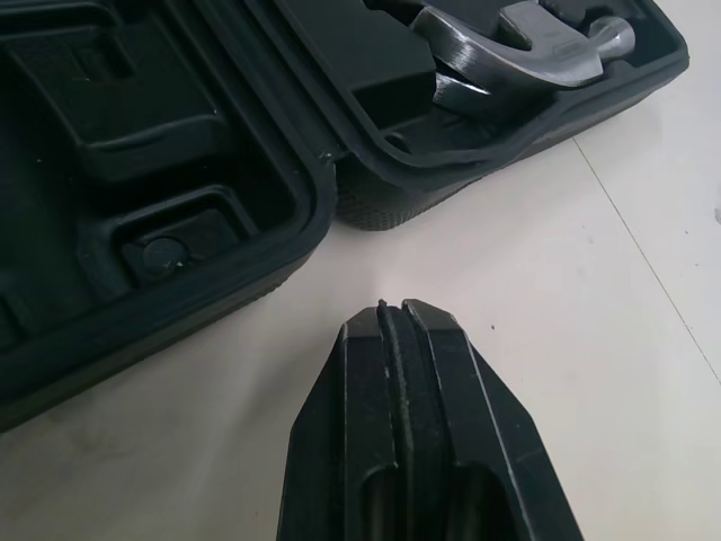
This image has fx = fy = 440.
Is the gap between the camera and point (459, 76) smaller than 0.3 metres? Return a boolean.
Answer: true
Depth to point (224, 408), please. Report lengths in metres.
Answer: about 0.092 metres
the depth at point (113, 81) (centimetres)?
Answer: about 9.0 centimetres
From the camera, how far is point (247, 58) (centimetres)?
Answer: about 9.7 centimetres
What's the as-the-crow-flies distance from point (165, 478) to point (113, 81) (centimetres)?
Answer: about 8.0 centimetres
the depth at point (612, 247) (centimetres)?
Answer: about 15.8 centimetres
